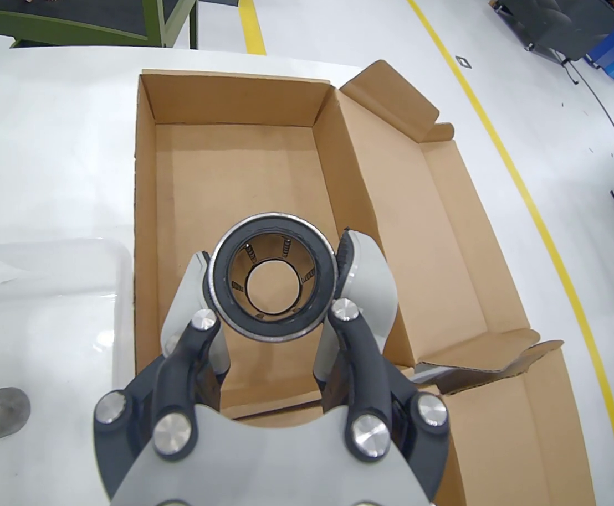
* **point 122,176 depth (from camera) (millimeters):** 273
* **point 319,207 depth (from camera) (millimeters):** 327
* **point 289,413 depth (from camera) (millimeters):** 185
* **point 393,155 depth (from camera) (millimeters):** 347
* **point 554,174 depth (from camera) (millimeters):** 1765
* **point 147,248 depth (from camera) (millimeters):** 223
